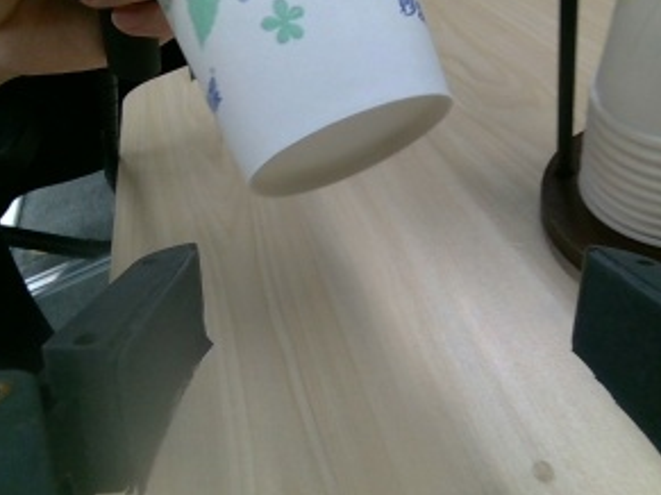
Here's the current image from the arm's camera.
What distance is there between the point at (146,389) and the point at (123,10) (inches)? 6.0 inches.
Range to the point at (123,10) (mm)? 175 millimeters.
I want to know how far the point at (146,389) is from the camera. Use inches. 2.9 inches.
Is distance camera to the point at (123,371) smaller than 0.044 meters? No.
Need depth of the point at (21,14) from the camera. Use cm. 20.8 centimeters.
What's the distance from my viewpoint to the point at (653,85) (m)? 0.142 meters.
